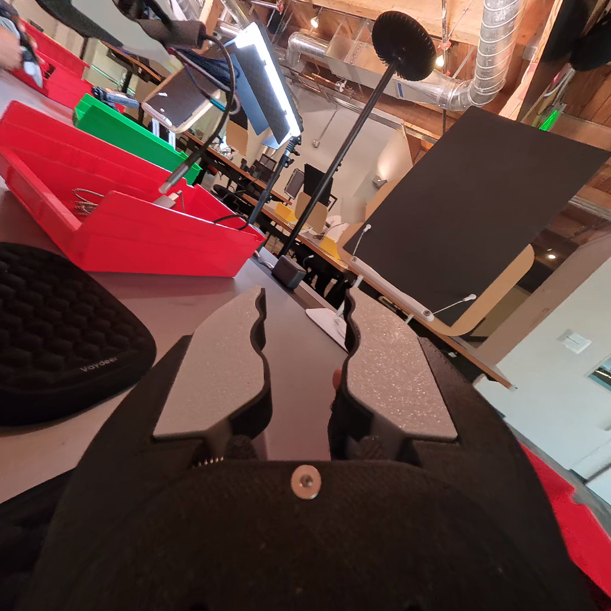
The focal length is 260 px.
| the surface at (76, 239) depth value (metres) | 0.255 |
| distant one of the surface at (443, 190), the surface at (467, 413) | surface at (443, 190) |
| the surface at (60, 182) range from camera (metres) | 0.364 |
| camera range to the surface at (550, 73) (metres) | 1.898 |
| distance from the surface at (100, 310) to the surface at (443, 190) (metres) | 0.635 |
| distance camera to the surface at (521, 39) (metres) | 2.262 |
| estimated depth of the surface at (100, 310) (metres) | 0.229 |
